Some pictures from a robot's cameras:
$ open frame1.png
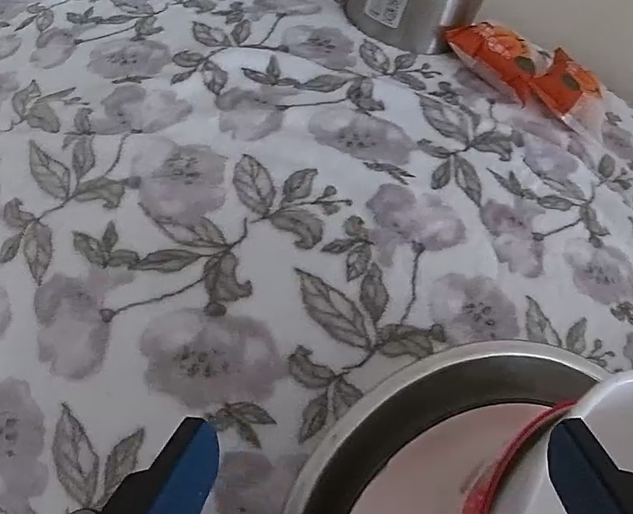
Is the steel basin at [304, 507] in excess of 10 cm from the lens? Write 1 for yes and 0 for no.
1
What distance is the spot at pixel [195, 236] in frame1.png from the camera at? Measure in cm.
Judging by eye, the spot at pixel [195, 236] in frame1.png is 28.2 cm from the camera.
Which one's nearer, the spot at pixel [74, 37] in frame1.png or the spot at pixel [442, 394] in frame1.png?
Of the spot at pixel [442, 394] in frame1.png and the spot at pixel [74, 37] in frame1.png, the one nearer the lens is the spot at pixel [442, 394] in frame1.png.
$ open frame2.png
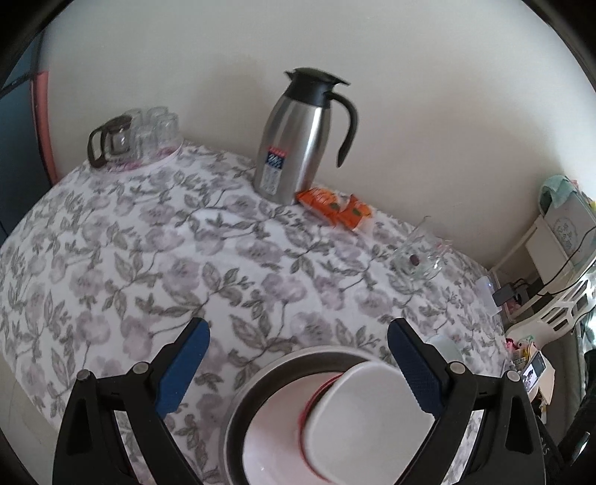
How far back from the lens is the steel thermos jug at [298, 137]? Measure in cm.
Relative to the camera, the steel thermos jug at [298, 137] sits at a depth of 36.4 cm.
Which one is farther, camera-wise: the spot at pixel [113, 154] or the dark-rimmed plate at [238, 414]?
For the spot at pixel [113, 154] versus the dark-rimmed plate at [238, 414], the deeper object is the spot at pixel [113, 154].
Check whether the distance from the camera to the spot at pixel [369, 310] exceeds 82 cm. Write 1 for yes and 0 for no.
0
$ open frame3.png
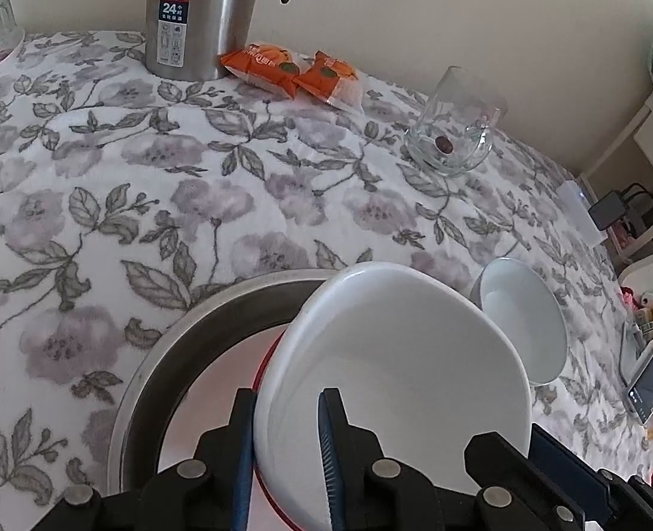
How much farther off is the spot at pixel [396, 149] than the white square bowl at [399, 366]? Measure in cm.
The range offset of the spot at pixel [396, 149] beyond the white square bowl at [399, 366] is 25.1 cm.
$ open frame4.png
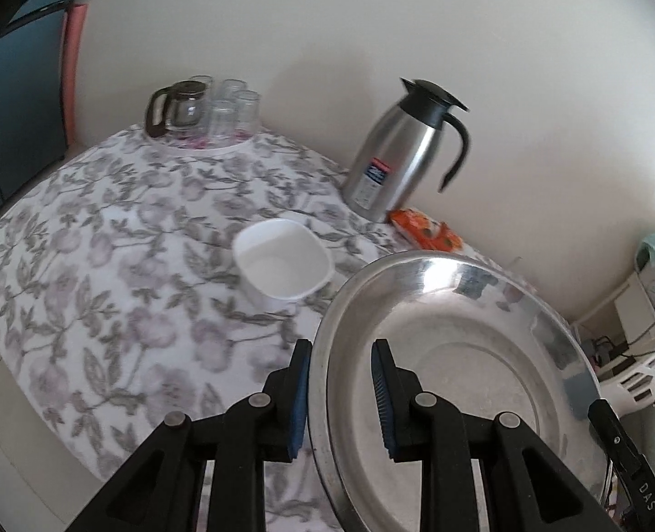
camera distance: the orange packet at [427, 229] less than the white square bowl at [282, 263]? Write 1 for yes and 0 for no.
0
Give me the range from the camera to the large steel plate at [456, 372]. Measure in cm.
The depth of the large steel plate at [456, 372] is 16.1 cm.
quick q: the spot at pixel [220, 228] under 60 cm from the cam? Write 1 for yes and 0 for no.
1
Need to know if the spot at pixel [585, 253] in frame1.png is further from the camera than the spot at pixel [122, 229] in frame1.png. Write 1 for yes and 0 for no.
1
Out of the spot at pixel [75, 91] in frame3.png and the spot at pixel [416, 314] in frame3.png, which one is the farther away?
From the camera's viewpoint, the farther of the spot at pixel [75, 91] in frame3.png and the spot at pixel [416, 314] in frame3.png is the spot at pixel [75, 91] in frame3.png.
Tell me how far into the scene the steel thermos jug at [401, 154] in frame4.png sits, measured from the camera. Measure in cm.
The camera sees the steel thermos jug at [401, 154] in frame4.png at a depth of 42.7 cm.
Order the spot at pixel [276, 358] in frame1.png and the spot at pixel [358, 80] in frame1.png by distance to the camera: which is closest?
Looking at the spot at pixel [276, 358] in frame1.png and the spot at pixel [358, 80] in frame1.png, what sits nearer the lens is the spot at pixel [276, 358] in frame1.png.
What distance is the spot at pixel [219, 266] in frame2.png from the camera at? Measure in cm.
The depth of the spot at pixel [219, 266] in frame2.png is 33.2 cm.
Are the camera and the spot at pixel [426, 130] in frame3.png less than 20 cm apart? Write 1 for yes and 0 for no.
0
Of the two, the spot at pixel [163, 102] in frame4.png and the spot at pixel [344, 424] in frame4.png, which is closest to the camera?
Depth-wise, of the spot at pixel [163, 102] in frame4.png and the spot at pixel [344, 424] in frame4.png, the nearer is the spot at pixel [344, 424] in frame4.png.
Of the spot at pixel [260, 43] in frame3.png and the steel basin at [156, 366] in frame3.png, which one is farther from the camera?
Comparing the spot at pixel [260, 43] in frame3.png and the steel basin at [156, 366] in frame3.png, the more distant object is the spot at pixel [260, 43] in frame3.png.
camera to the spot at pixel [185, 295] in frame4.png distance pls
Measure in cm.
Along the camera's viewing axis, the spot at pixel [185, 295] in frame4.png is 30.8 cm out.
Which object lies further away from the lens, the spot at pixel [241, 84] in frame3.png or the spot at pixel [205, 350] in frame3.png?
Of the spot at pixel [241, 84] in frame3.png and the spot at pixel [205, 350] in frame3.png, the one sitting further away is the spot at pixel [241, 84] in frame3.png.
